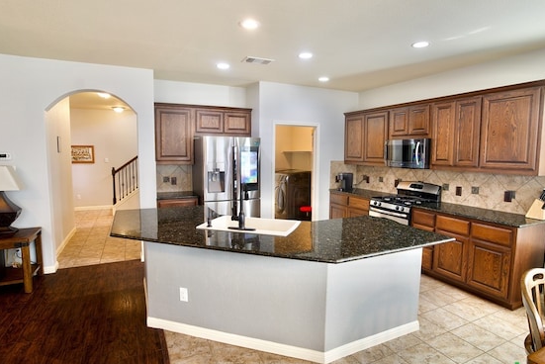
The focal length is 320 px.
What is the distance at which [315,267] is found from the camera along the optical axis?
2.28 metres

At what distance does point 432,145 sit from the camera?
4.06 metres

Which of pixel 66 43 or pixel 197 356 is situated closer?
pixel 197 356

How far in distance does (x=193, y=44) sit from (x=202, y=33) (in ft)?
1.08

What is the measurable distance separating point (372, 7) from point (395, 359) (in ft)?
8.58

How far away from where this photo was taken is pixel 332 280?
7.44 ft

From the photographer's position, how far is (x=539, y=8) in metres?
2.29

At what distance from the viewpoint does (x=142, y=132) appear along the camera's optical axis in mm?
4227

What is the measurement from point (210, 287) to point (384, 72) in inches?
136

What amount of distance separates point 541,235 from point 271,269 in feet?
9.39

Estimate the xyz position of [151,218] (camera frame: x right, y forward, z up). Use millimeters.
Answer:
(-1142, 3047, -342)

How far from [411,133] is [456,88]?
757 millimetres

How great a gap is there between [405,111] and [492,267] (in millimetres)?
2263

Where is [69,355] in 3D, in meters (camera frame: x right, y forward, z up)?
(-1.51, 2.42, -1.29)

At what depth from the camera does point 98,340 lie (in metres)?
2.60

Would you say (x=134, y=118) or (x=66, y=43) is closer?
(x=66, y=43)

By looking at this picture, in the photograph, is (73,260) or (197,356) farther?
(73,260)

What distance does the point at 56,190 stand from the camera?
4.61 m

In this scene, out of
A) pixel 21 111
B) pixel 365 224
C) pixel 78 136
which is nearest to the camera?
pixel 365 224

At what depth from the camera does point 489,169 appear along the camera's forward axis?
3.42 metres

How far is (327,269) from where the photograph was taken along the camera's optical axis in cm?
224

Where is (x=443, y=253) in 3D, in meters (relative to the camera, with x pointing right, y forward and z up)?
(2.00, 3.67, -0.83)

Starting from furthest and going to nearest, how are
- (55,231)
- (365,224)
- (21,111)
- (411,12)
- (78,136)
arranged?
(78,136)
(55,231)
(21,111)
(365,224)
(411,12)
